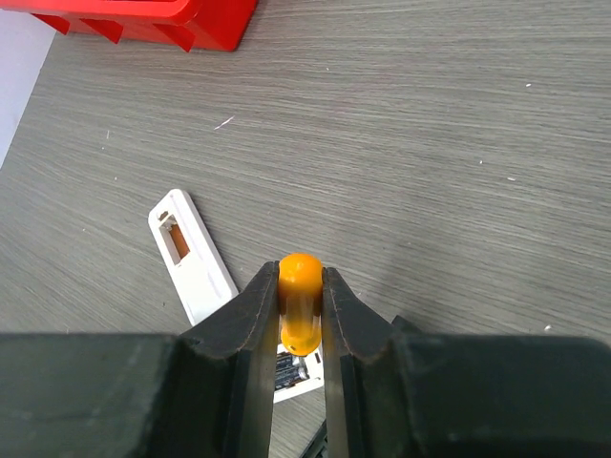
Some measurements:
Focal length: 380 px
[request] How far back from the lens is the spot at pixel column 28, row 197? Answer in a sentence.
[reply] The depth of the spot at pixel column 28, row 197 is 20.1 in.
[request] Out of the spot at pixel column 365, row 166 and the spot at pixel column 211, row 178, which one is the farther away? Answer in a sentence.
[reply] As for the spot at pixel column 365, row 166 and the spot at pixel column 211, row 178, the farther away is the spot at pixel column 211, row 178.
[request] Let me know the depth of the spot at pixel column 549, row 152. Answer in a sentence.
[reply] The spot at pixel column 549, row 152 sits 8.9 in from the camera.
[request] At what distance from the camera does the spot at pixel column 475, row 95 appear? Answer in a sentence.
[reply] The image puts the spot at pixel column 475, row 95 at a depth of 10.0 in.
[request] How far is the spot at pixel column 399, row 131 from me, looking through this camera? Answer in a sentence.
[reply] The spot at pixel column 399, row 131 lies at roughly 10.9 in from the camera.
